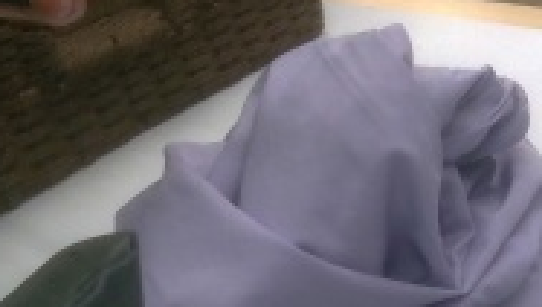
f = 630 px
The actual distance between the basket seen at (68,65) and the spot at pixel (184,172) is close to 19.4 centimeters.
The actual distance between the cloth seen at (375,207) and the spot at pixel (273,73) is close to 6.6 centimeters.
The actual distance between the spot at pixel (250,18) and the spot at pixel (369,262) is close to 31.0 centimeters.
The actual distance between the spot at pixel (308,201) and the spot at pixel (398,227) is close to 3.1 centimeters.
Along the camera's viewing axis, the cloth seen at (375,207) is 19.4 centimeters out.
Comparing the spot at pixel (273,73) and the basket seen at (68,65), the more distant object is the basket seen at (68,65).
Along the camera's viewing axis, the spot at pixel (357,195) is 19.3 centimeters out.
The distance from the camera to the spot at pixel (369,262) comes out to 19.8 centimeters.
